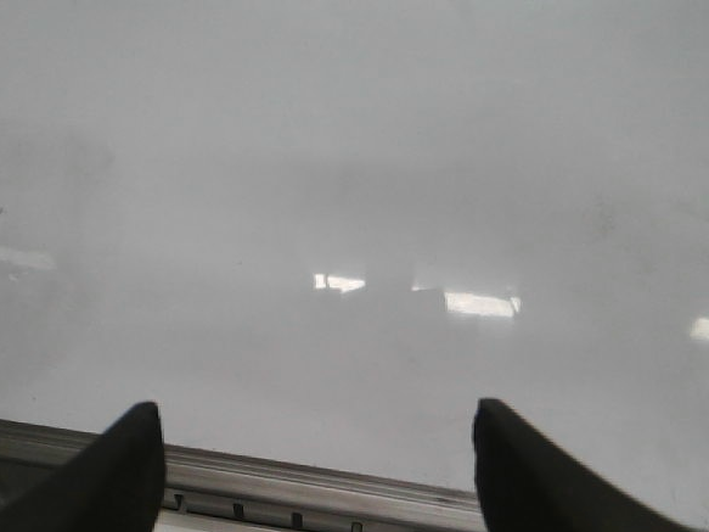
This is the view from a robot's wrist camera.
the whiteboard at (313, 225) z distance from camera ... 27.6 cm.
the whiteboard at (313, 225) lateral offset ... 0.4 cm left.
